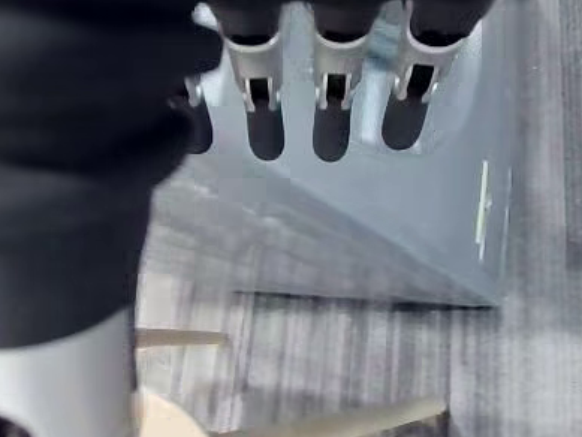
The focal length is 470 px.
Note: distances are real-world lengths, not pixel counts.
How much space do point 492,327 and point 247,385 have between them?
0.410 meters

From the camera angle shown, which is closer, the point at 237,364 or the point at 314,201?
the point at 314,201

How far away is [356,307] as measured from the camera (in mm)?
679

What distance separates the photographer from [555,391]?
0.510m

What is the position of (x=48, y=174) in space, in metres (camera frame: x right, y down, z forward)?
(-0.025, -0.004, 0.051)

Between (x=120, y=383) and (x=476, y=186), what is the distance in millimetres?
496

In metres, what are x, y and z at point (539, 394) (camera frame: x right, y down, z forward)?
(0.292, 0.207, 0.518)

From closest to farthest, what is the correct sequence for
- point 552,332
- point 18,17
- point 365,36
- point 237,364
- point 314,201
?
1. point 18,17
2. point 365,36
3. point 314,201
4. point 552,332
5. point 237,364

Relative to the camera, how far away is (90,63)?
1.94 inches

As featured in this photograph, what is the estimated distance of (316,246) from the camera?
40.6cm

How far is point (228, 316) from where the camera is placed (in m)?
0.838

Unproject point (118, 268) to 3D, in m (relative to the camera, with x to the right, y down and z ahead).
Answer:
(-0.022, 0.007, 0.062)

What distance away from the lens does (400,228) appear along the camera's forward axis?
35.4 cm

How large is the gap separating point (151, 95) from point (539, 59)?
690 mm

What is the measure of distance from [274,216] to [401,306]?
36.7 cm

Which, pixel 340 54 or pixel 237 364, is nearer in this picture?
pixel 340 54

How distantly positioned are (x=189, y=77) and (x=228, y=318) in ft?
2.633

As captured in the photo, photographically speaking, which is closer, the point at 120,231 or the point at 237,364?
the point at 120,231

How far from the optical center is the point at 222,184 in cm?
28.0

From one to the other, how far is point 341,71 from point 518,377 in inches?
20.43

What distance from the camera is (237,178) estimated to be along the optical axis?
0.875ft

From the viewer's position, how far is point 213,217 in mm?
359

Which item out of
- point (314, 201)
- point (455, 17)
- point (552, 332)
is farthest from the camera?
point (552, 332)
